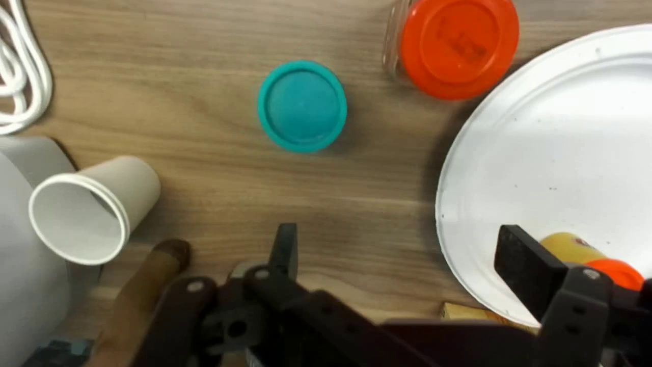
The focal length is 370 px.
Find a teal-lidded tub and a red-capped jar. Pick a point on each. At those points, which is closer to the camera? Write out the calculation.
Teal-lidded tub: at (302, 106), depth ≈ 21.1 cm
Red-capped jar: at (460, 47), depth ≈ 14.1 cm
Comparison: 14.1 < 21.1
Closer: red-capped jar
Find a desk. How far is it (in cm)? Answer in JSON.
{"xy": [366, 174], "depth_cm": 27.7}
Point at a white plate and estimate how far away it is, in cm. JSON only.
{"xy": [550, 127], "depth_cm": 25.3}
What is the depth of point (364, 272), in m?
0.312
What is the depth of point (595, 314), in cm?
9.0
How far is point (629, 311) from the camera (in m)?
0.110
